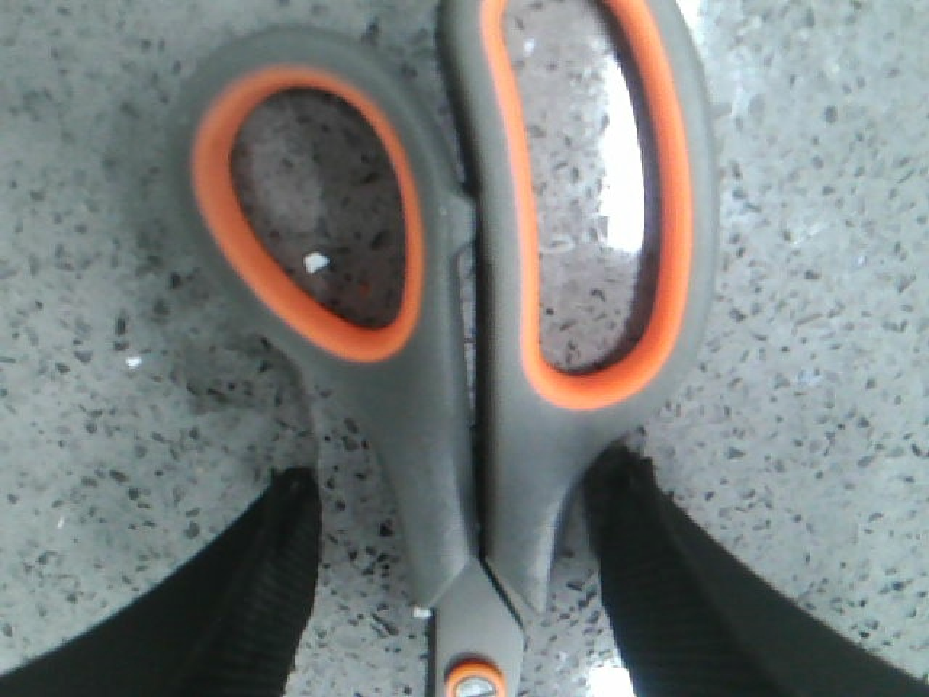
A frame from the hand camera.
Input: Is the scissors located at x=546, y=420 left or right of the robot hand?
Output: With respect to the fingers, the scissors located at x=546, y=420 is located on the right.
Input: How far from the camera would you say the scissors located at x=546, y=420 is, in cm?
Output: From the lens, the scissors located at x=546, y=420 is about 11.1cm away.
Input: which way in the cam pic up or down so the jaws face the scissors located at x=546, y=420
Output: For pointing at the scissors located at x=546, y=420, the required shift in the wrist image is up.
